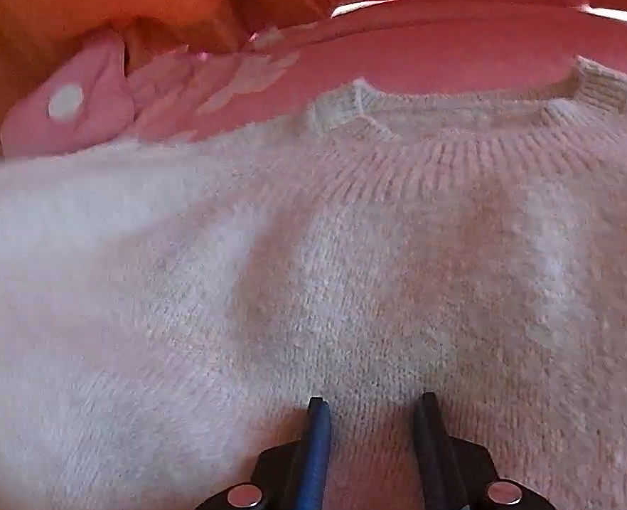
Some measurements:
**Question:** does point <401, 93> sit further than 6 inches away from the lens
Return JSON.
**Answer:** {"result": true}

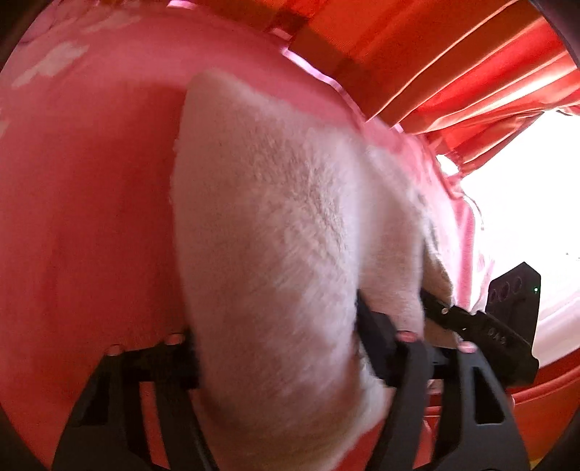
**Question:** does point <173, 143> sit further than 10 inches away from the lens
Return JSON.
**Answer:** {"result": false}

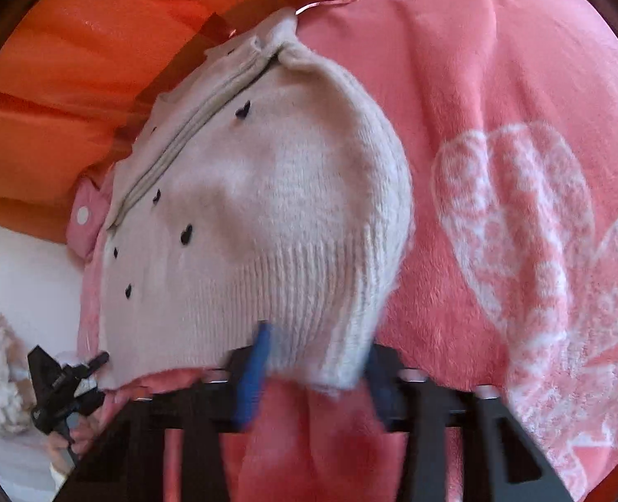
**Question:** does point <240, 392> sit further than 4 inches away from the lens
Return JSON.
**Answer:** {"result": false}

